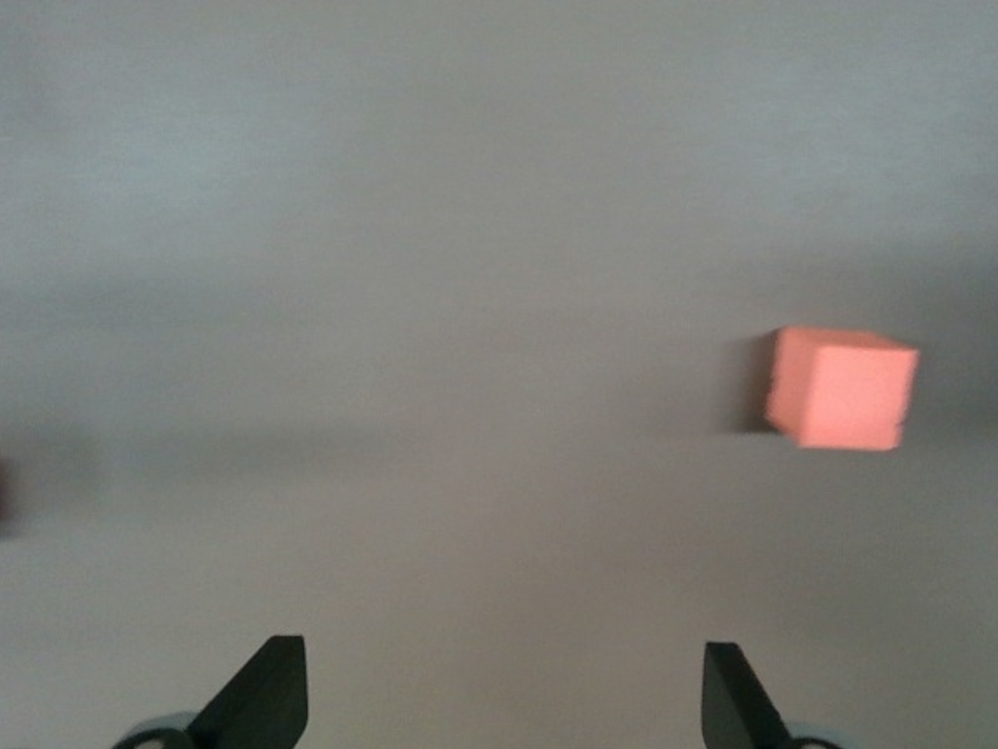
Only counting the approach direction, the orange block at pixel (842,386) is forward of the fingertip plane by 9.2 in.
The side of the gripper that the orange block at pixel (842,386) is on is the right.
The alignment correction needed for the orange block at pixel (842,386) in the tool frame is 7.2 in right and 2.5 in up.
